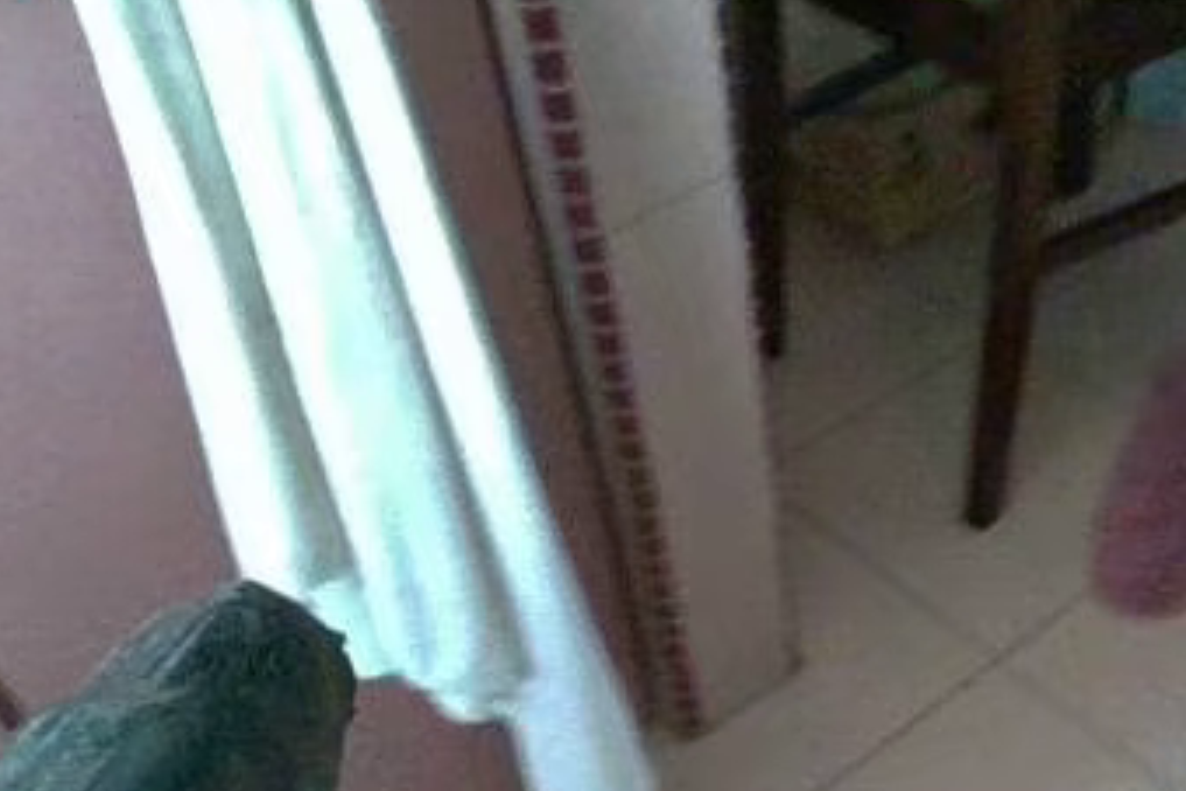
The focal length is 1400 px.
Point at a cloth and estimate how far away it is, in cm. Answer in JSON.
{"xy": [344, 383], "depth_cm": 57.3}
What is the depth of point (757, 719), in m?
1.096
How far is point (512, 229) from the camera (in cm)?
68.9
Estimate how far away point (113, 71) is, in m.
0.481
